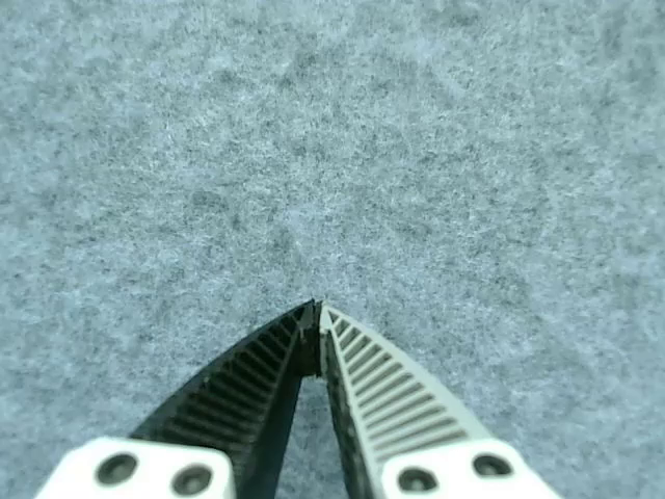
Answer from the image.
Please report the distance between the lens and point x=36, y=422. A rough figure will do. Spell it out. -> one hundred thirty millimetres
Find the depth of point x=200, y=314. A rough figure will do. Spell it out. -> one hundred thirty-three millimetres
What is the Euclidean distance between point x=200, y=314 and point x=608, y=214? A rough figure will do. Spell it out. -> one hundred twenty-three millimetres
If I'm looking through this camera, how far away is point x=308, y=209? A rough figure will do. Spell it out. -> one hundred thirty-six millimetres
Estimate the real-world distance between point x=221, y=150 and point x=169, y=62. A rough figure will do. Spell it out. -> thirty millimetres
Depth estimate for point x=608, y=214, please. A rough figure will do. Spell it out. -> one hundred thirty-nine millimetres
What's the camera depth reading for point x=221, y=150? A rough figure will do. Spell it out. -> one hundred thirty-six millimetres
